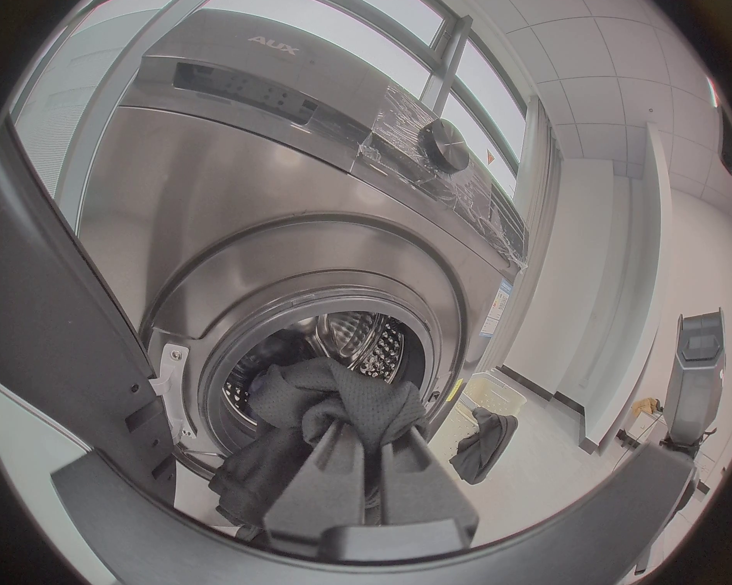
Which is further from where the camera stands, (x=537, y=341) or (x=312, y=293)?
(x=537, y=341)

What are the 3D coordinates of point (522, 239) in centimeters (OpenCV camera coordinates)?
(29.0, -9.8, 30.6)

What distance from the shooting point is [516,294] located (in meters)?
1.666

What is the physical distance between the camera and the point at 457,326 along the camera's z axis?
29.4cm

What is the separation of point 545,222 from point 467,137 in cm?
127.7

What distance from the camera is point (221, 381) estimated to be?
155 mm

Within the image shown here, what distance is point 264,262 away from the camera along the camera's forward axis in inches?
5.89

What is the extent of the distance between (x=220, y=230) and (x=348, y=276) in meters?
0.115

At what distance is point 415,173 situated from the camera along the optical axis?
16.8 cm

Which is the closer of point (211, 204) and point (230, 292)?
point (211, 204)

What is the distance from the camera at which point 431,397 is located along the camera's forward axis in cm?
32.8

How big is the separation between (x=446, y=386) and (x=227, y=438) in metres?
0.356

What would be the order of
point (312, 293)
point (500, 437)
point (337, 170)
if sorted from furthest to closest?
point (500, 437) → point (312, 293) → point (337, 170)

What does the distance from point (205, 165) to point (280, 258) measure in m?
0.091

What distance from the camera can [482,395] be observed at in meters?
0.830

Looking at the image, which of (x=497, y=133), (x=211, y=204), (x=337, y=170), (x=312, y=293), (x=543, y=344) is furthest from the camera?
(x=543, y=344)

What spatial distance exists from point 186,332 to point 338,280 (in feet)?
0.479

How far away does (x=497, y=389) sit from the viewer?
78.2 centimetres

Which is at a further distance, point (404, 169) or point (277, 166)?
point (404, 169)

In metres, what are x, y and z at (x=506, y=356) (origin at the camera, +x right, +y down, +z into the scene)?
(1.658, 0.761, 2.015)

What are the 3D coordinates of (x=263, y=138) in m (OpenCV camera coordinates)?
(-0.074, -0.110, 0.112)

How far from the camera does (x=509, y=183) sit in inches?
59.14

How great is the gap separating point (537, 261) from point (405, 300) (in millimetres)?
2329
